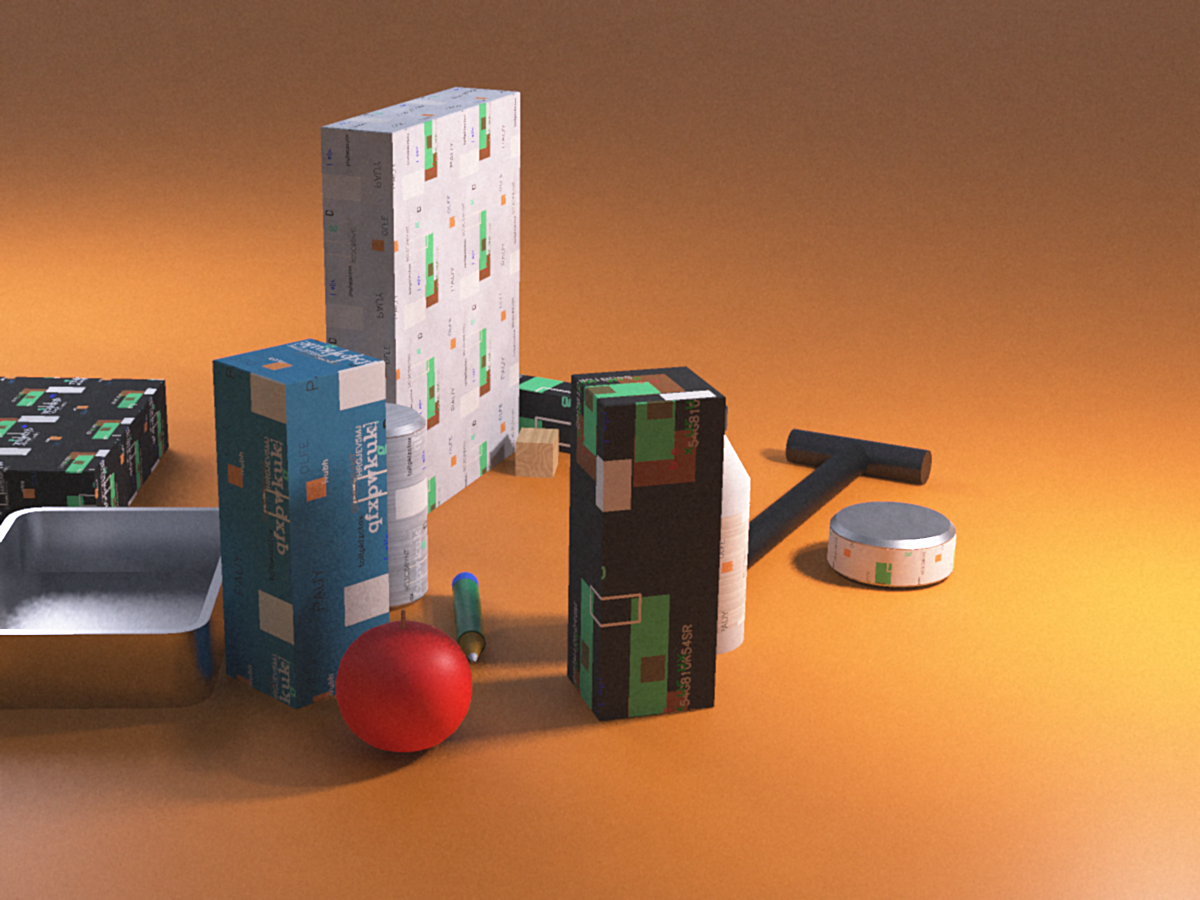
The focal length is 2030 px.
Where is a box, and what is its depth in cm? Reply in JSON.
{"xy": [300, 512], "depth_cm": 112.3}
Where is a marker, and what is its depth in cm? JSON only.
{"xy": [468, 615], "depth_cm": 124.7}
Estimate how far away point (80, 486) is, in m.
1.373
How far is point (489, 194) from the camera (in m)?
1.495
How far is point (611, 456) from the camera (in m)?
1.099
